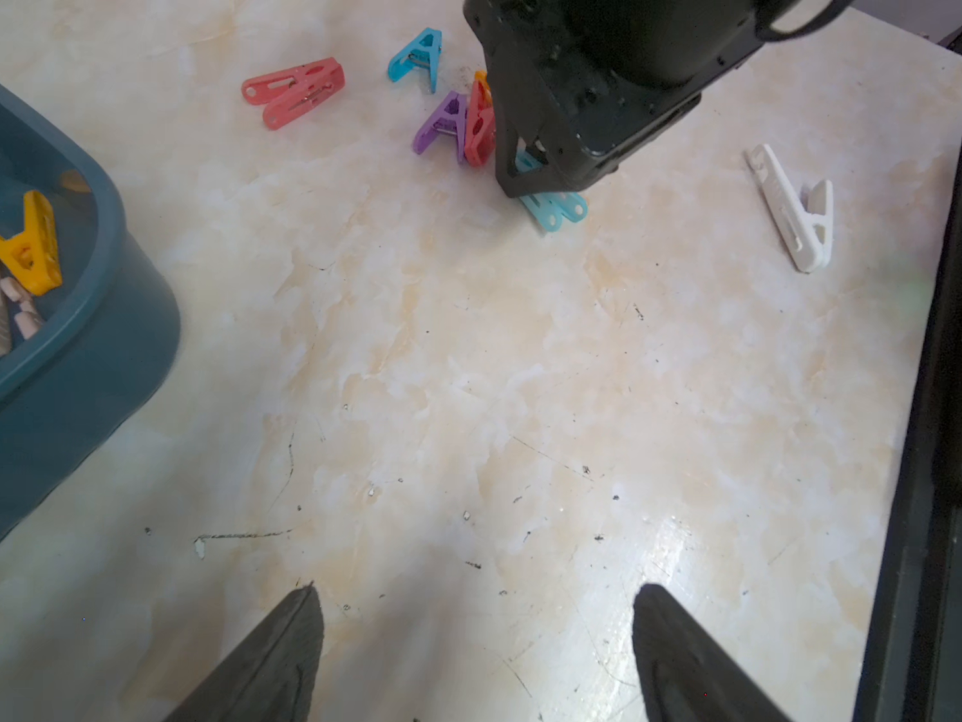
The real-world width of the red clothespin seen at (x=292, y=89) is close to 26 millimetres.
